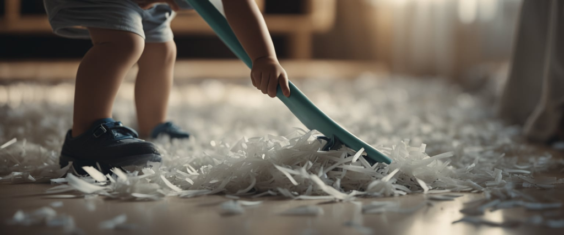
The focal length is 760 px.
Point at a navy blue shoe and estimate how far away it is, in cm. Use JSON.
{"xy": [107, 147], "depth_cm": 109.0}
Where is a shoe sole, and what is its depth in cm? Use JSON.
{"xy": [107, 162], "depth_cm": 109.2}
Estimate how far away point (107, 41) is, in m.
1.13
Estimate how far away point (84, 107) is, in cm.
110.9
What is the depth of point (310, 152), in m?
1.03
